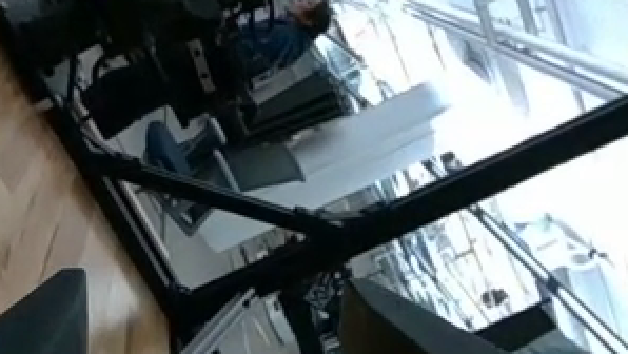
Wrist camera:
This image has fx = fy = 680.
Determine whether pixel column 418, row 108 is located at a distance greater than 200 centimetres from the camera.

yep

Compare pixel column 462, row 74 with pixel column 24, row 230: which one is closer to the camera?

pixel column 24, row 230

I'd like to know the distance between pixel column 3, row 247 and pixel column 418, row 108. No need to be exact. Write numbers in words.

four hundred forty-nine centimetres

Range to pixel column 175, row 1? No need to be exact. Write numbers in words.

fifty-six centimetres

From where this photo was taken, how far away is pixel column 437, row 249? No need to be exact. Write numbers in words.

five hundred two centimetres

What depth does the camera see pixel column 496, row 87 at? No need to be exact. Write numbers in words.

five hundred twenty-two centimetres

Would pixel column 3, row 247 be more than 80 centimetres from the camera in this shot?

nope

